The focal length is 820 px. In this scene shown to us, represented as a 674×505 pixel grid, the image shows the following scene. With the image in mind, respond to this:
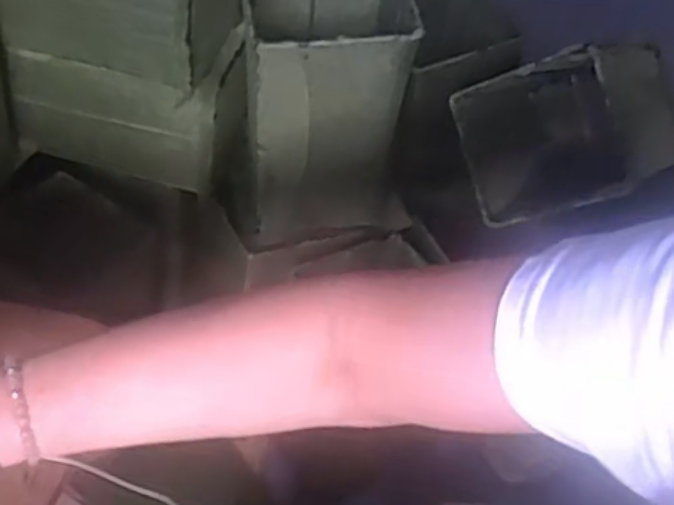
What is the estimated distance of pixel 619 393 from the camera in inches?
12.09

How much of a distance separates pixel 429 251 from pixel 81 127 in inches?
15.30

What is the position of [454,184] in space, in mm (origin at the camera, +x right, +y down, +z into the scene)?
(128, -75, 953)

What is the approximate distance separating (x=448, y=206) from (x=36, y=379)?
0.618 m

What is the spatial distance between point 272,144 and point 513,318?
0.449 metres

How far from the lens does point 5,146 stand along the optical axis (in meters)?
0.778

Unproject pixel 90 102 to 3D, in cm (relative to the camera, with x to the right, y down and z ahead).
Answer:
(-24.9, -15.2, 80.9)

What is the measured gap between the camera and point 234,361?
1.338 ft

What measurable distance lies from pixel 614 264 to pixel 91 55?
0.580 meters

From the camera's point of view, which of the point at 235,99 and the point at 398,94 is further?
the point at 235,99

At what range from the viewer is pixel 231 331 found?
15.91 inches

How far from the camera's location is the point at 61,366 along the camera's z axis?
40.1 centimetres

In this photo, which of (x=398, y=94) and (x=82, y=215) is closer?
(x=398, y=94)

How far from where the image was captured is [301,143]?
758 mm

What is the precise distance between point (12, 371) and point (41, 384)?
18 millimetres

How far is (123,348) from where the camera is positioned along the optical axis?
404 mm

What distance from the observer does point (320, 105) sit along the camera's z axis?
72.4cm

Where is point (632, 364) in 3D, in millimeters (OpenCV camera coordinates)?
(102, 40, 303)

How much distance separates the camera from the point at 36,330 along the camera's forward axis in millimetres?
615

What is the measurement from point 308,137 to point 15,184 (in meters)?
0.304
